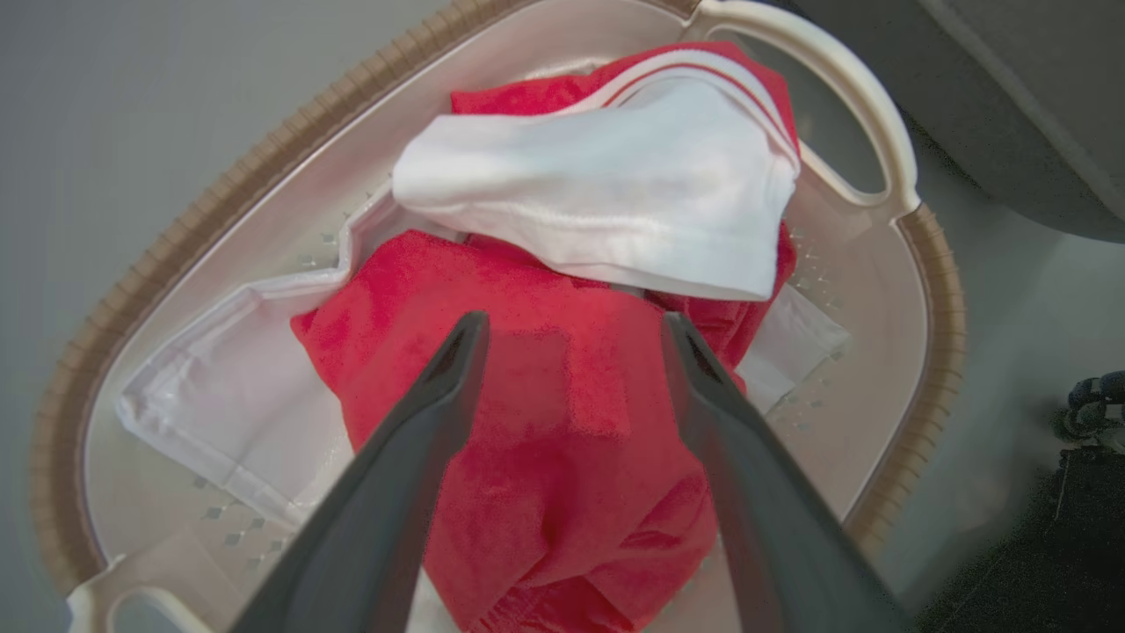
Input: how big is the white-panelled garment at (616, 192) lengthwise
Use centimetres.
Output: 12.5
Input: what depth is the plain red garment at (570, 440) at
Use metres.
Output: 0.137
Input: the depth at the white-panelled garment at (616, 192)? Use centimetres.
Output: 13.8
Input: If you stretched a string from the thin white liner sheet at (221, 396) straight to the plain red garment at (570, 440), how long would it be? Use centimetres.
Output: 13.3
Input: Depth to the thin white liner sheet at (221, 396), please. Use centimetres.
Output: 15.7
